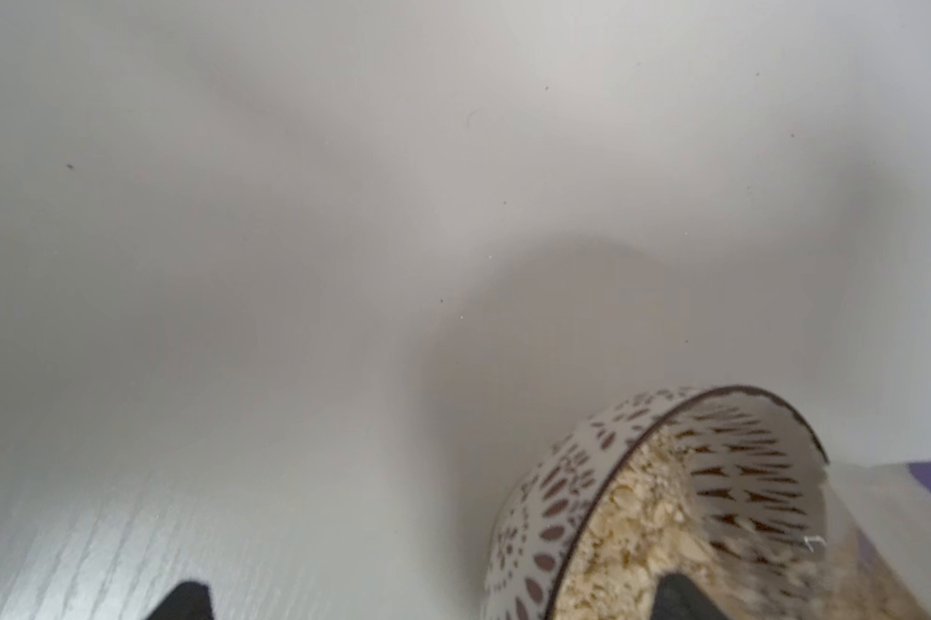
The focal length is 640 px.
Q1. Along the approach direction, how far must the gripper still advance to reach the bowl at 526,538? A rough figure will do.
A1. 3 cm.

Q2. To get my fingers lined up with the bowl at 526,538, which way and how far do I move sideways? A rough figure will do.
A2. Around 2 cm right.

